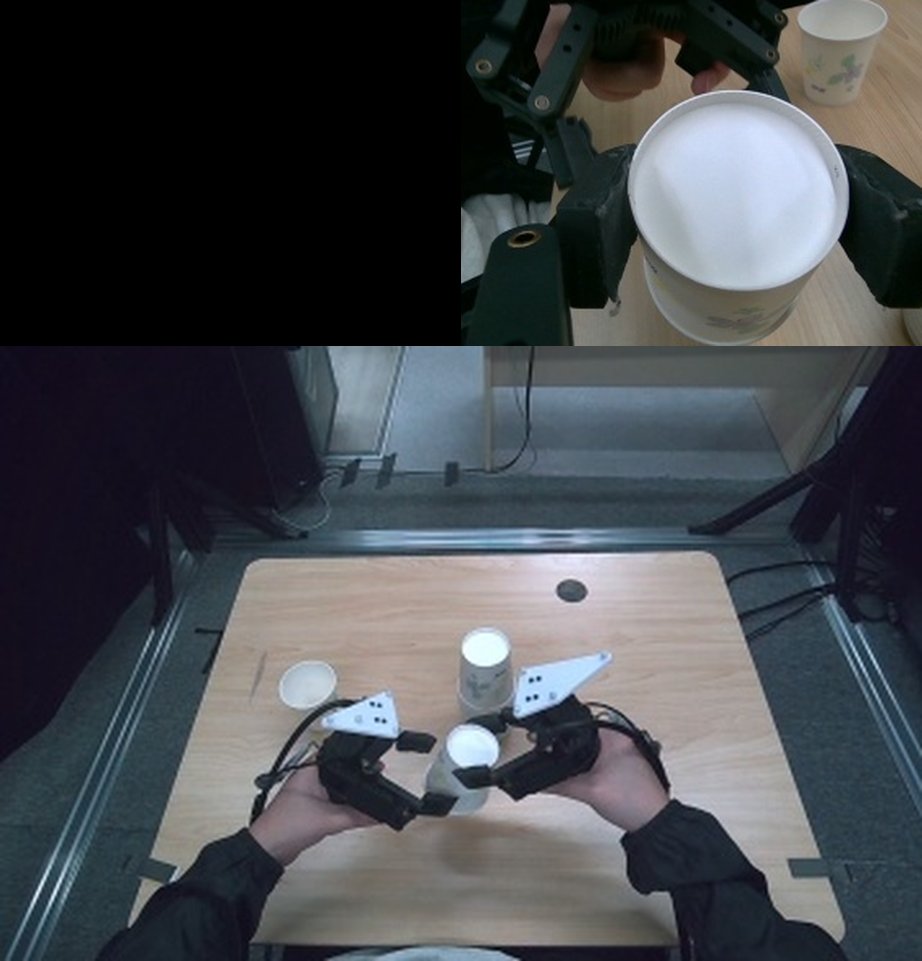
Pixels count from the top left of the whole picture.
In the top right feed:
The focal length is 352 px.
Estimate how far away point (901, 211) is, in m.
0.07
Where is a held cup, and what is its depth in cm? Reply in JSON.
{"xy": [738, 193], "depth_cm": 8.5}
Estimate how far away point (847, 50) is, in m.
0.29
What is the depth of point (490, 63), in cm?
12.0
